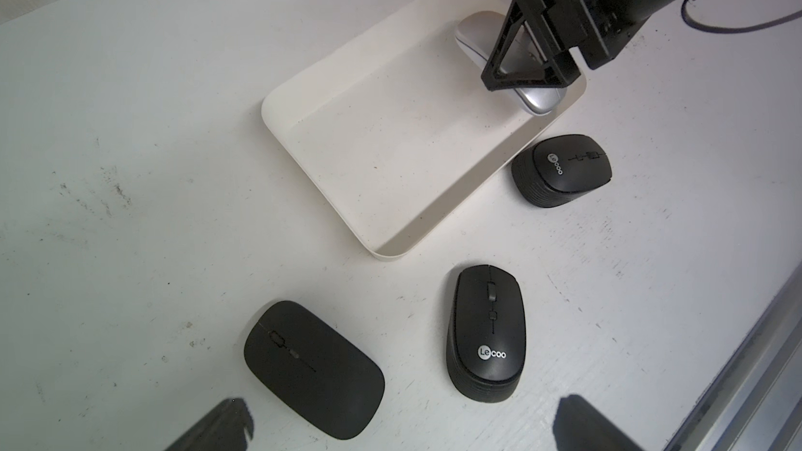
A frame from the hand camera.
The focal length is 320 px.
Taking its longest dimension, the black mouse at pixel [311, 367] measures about 11 cm.
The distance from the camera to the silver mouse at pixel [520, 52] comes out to 25 cm.
